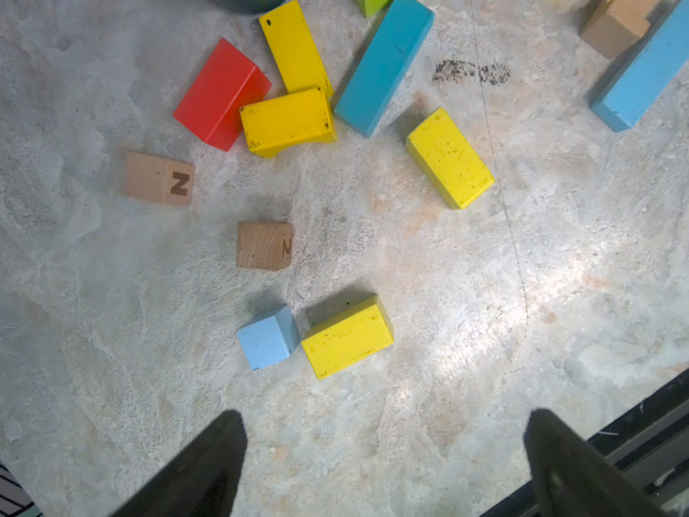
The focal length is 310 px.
<question>What depth does the camera see the small yellow block located at (286, 121) at?</question>
<answer>20.5 cm from the camera.</answer>
<question>Report the longest visible dimension of the small yellow block located at (286, 121).</question>
<answer>5.8 cm.</answer>
